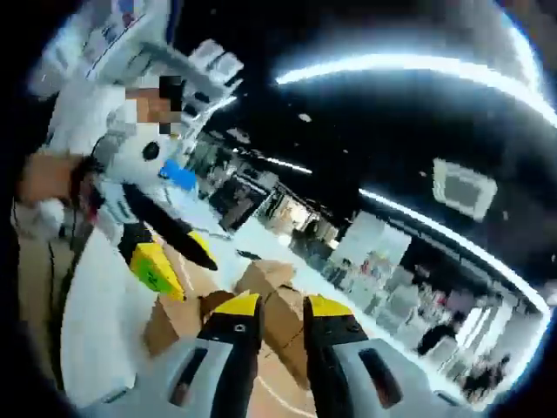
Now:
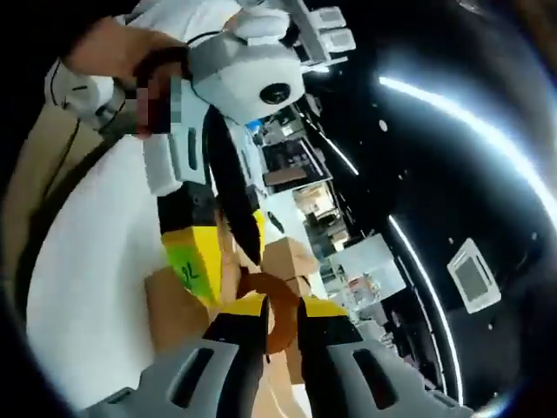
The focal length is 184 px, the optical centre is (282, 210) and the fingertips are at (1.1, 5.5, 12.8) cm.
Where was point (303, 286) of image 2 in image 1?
[288, 295]
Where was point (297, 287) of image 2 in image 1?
[280, 299]
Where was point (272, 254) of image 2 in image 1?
[248, 280]
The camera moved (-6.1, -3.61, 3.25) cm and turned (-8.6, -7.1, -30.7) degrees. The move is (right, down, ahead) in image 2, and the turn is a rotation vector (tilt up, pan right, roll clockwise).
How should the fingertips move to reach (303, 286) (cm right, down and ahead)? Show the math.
In image 1: (288, 295)
Lens distortion: too large to triangulate
Depth ≈ 32.5 cm
Right of the camera ≈ 3.9 cm
Down from the camera ≈ 14.5 cm
Offset = (right, down, depth) - fingertips = (3.9, 14.5, 32.5) - (1.1, 5.5, 12.8) = (2.8, 9.0, 19.7) cm
Between the fingers? no
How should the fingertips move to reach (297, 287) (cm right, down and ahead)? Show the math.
In image 1: (280, 299)
Lens distortion: too large to triangulate
Depth ≈ 30.6 cm
Right of the camera ≈ 2.6 cm
Down from the camera ≈ 13.8 cm
Offset = (right, down, depth) - fingertips = (2.6, 13.8, 30.6) - (1.1, 5.5, 12.8) = (1.5, 8.3, 17.8) cm
Between the fingers? no
